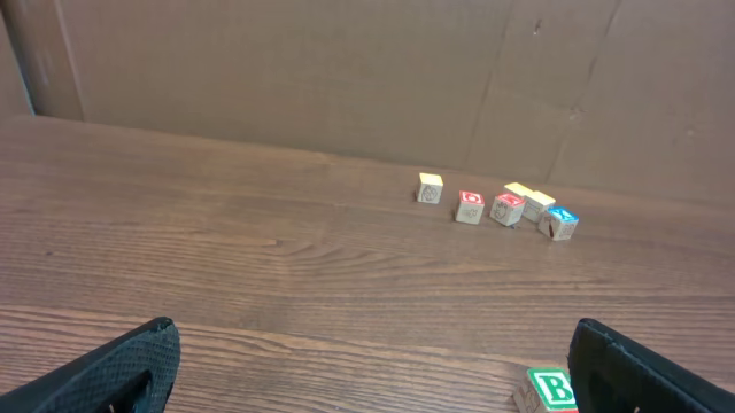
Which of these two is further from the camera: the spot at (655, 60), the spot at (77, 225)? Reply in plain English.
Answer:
Of the spot at (655, 60) and the spot at (77, 225), the one with the larger depth is the spot at (655, 60).
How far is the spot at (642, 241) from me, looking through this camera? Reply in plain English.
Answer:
The spot at (642, 241) has a depth from the camera of 49.7 cm.
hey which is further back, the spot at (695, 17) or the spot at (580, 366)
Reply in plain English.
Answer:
Comparing how far the spot at (695, 17) and the spot at (580, 366) are from the camera, the farther is the spot at (695, 17).
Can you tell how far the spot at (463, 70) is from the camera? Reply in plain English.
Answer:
Along the camera's viewing axis, the spot at (463, 70) is 55.8 cm out.
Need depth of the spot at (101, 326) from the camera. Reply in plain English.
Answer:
Seen from the camera, the spot at (101, 326) lies at a depth of 27.9 cm.
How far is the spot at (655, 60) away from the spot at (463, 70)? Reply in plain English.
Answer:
The straight-line distance between the spot at (655, 60) and the spot at (463, 70) is 27.9 cm.
